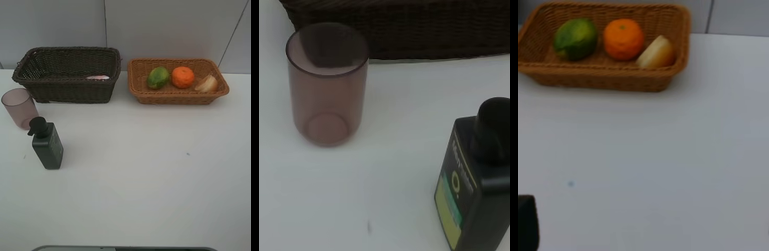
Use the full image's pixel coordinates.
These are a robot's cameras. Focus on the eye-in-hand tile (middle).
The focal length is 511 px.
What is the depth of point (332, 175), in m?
0.453
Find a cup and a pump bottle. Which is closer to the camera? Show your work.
Cup: at (326, 85), depth ≈ 40.5 cm
Pump bottle: at (484, 177), depth ≈ 33.3 cm
Comparison: 33.3 < 40.5
Closer: pump bottle
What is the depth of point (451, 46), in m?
0.538
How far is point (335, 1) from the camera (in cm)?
45.6
